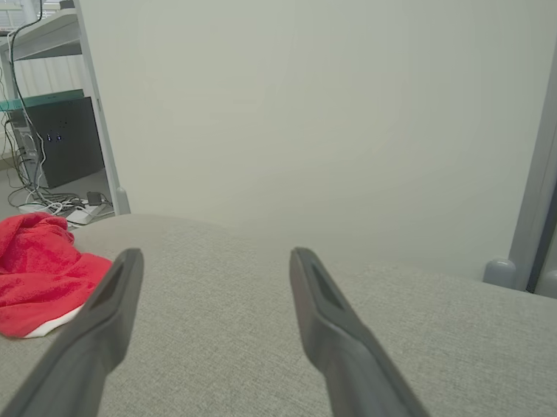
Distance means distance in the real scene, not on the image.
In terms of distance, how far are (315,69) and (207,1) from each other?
10.24 inches

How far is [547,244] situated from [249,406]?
0.58 meters

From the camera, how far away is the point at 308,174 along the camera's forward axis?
0.74m

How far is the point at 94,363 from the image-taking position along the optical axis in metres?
0.07

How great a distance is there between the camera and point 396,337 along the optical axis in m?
0.27

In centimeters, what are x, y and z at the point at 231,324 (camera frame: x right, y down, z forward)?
(-3.6, 8.9, 27.3)

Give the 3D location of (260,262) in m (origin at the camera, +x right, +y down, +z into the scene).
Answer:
(-0.019, 0.056, 0.377)

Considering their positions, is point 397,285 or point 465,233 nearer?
point 397,285

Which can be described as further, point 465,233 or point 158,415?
point 465,233

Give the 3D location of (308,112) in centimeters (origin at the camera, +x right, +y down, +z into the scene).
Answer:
(5.0, -17.5, 69.6)

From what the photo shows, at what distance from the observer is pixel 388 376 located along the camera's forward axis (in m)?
0.07

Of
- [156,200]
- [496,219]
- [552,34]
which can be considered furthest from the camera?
[156,200]

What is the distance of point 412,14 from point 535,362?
0.49m

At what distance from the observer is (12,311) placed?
26.1cm

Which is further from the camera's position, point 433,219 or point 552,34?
point 433,219

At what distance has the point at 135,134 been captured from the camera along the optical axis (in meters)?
0.95

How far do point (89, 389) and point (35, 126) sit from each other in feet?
7.02

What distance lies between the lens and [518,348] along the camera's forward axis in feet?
0.86

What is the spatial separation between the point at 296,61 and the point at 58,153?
5.686 ft

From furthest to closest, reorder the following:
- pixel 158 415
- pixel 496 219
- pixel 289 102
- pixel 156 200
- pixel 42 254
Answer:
pixel 156 200, pixel 289 102, pixel 496 219, pixel 42 254, pixel 158 415

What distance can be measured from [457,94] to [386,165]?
144mm

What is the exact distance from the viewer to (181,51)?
0.78 metres

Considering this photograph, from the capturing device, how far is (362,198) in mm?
708
